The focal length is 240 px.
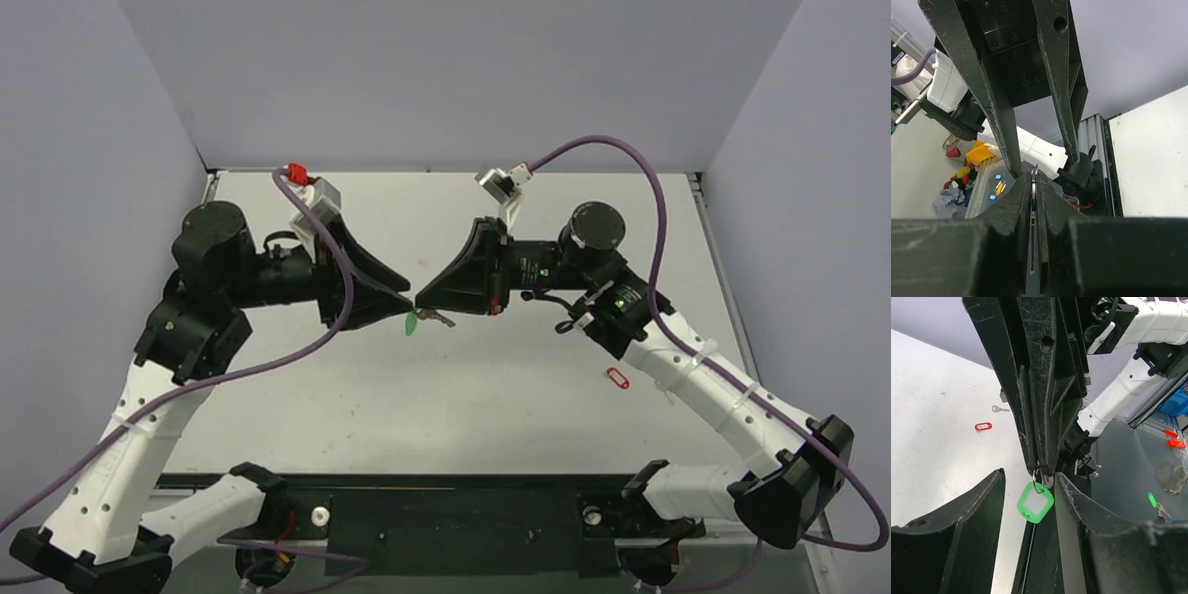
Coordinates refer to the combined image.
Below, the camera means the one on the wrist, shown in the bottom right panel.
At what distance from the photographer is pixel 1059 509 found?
0.109 m

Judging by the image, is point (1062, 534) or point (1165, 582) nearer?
point (1165, 582)

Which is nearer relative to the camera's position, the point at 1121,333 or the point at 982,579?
the point at 982,579

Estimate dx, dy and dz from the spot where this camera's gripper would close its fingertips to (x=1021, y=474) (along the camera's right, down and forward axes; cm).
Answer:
(-3.9, 5.5, 47.8)

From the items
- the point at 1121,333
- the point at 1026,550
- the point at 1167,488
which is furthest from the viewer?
the point at 1167,488

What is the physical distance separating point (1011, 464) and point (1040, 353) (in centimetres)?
49.9

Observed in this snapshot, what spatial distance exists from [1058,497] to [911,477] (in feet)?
1.641

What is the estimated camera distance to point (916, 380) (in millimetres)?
685

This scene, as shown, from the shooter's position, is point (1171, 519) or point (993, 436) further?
point (1171, 519)

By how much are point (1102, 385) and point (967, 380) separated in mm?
453

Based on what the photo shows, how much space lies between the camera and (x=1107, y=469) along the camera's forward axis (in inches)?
29.25

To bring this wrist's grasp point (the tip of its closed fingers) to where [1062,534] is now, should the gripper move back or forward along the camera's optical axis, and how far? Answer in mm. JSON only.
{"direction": "back", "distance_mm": 51}

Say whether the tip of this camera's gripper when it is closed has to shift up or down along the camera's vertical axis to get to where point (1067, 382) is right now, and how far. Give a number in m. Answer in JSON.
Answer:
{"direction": "up", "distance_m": 0.066}

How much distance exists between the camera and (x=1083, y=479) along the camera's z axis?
69.0 centimetres

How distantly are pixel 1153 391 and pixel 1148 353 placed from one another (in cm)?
38.5

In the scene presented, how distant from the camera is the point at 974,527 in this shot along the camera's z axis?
0.082 meters

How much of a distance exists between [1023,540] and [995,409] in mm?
383

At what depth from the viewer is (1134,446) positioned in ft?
2.796

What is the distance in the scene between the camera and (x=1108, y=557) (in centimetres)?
4.6

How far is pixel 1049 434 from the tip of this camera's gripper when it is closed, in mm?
30

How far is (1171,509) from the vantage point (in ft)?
2.429

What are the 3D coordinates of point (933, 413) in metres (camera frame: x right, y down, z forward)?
(-0.282, -0.085, 0.640)

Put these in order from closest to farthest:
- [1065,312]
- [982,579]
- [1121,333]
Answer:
[982,579]
[1065,312]
[1121,333]

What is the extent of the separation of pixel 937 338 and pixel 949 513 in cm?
88.7

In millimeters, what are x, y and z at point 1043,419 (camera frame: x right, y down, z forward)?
(2, -16, 152)

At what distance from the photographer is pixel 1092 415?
0.560 m

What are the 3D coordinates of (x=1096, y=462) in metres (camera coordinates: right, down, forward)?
(0.174, 0.052, 0.744)
